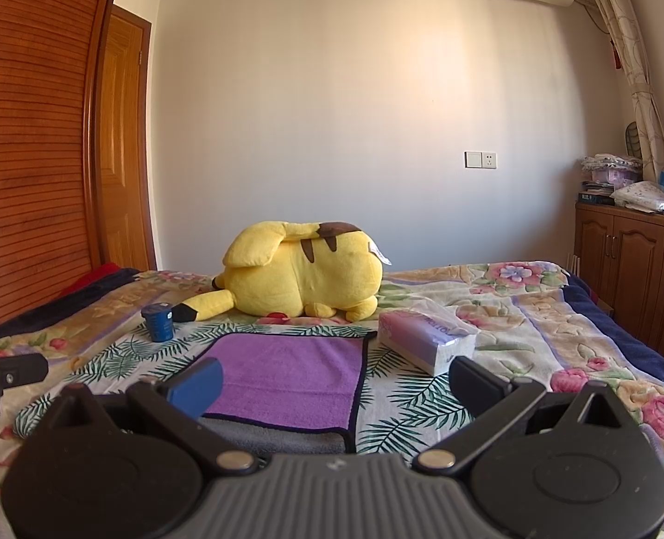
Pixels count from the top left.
what is distance of the spot at (592,136) to the camera
a) 95 centimetres
b) 140 centimetres
b
what is distance of the spot at (257,166) to the camera
a) 271 centimetres
b) 179 centimetres
b
what is distance of the spot at (292,74) to the camera
a) 45 centimetres
b) 86 centimetres
c) 164 centimetres
c
what is distance of the spot at (484,258) to the camera
a) 453 centimetres
b) 277 centimetres
c) 739 centimetres
d) 170 centimetres
d
what is distance of the spot at (152,302) to the camera
a) 85 centimetres
b) 183 centimetres
c) 39 centimetres
a
